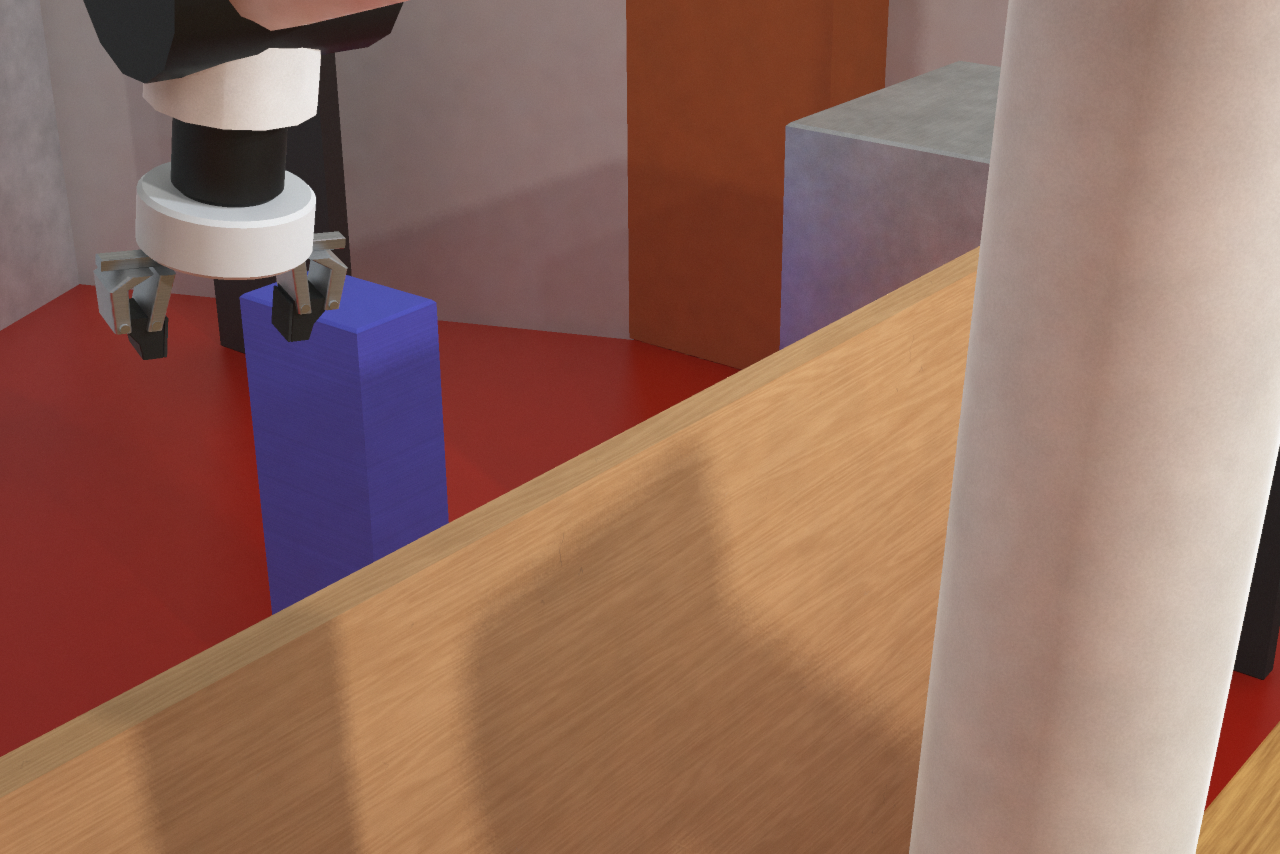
Along the camera's viewing axis, point [1052, 431] is 43 centimetres out.
By my estimate, point [934, 178] is 200 centimetres from the camera.
Of point [1169, 7] and point [995, 490], the lower depth value goes to point [1169, 7].
Point [368, 145] sits 364 centimetres from the camera.
The distance between the camera and point [1008, 762] comes out to 47 centimetres.
